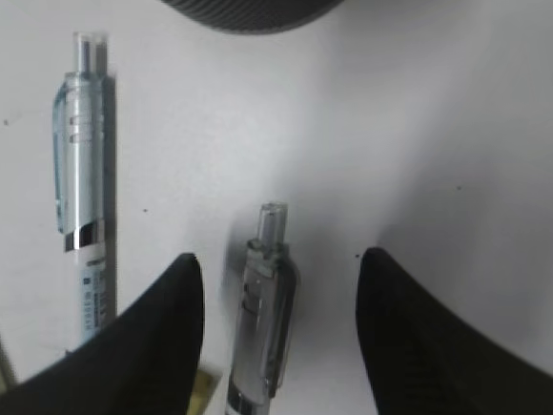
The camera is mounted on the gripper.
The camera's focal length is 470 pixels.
Q1. How far is the pen at 261,314 from the surface at 339,9?
A1. Approx. 82 millimeters.

Q2. depth of the surface at 447,112
A2. Approx. 118 millimeters.

Q3. Say the depth of the pen at 261,314.
A3. Approx. 127 millimeters.

Q4. Estimate the distance between the camera and the surface at 416,71.
A4. Approx. 117 millimeters.

Q5. The surface at 342,170 is how far from the camera?
A5. Approx. 124 millimeters.

